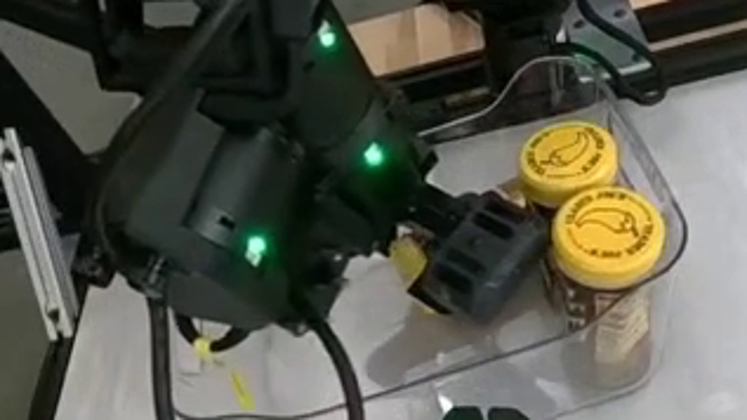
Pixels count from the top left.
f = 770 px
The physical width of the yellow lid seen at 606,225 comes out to 0.049 meters.
